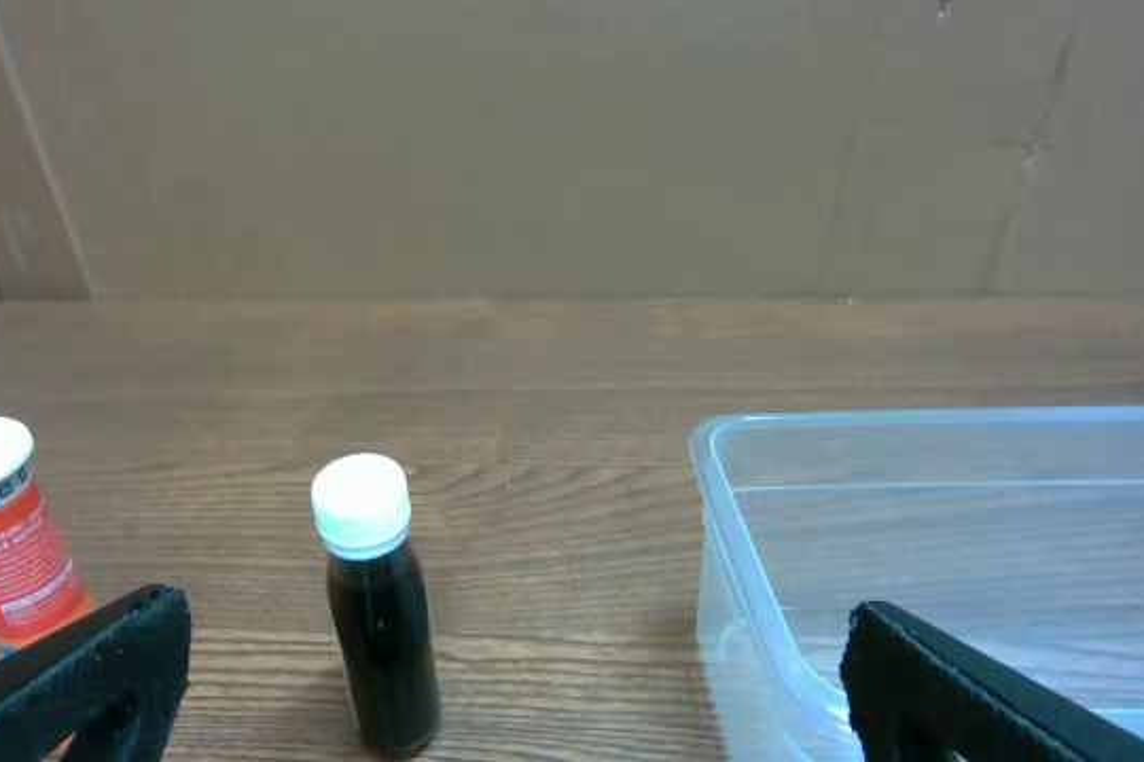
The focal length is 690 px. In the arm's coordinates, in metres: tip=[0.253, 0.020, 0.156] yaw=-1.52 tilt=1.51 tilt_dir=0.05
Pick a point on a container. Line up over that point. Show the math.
Container: pixel (990, 517)
Where the gripper would land: below the image
Gap right in the image ≈ 0.189 m
Gap up in the image ≈ 0.145 m
Image right, in the arm's axes = (cos(yaw), sin(yaw)) = (cos(-1.52), sin(-1.52)) = (0.051, -0.999)
Image up, in the arm's axes = (-sin(yaw), cos(yaw)) = (0.999, 0.051)
Move = gap right × image right + gap up × image up = 0.189 × (0.051, -0.999) + 0.145 × (0.999, 0.051) = (0.154, -0.181) m
Target = tip + move = (0.253, 0.020) + (0.154, -0.181) = (0.407, -0.161) m
Distance to move = √(0.154² + (-0.181)²) = 0.238 m
Lined up before the move (within 0.02 m)? 0.238 ≥ 0.02, so no
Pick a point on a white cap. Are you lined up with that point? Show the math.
White cap: pixel (359, 487)
Where the gripper would land: below the image
Gap right in the image ≈ -0.049 m
Gap up in the image ≈ 0.103 m
Image right, in the arm's axes = (cos(yaw), sin(yaw)) = (cos(-1.52), sin(-1.52)) = (0.051, -0.999)
Image up, in the arm's axes = (-sin(yaw), cos(yaw)) = (0.999, 0.051)
Move = gap right × image right + gap up × image up = -0.049 × (0.051, -0.999) + 0.103 × (0.999, 0.051) = (0.100, 0.054) m
Target = tip + move = (0.253, 0.020) + (0.100, 0.054) = (0.353, 0.074) m
Distance to move = √(0.100² + 0.054²) = 0.114 m
Lined up (within 0.02 m)? 0.114 ≥ 0.02, so no
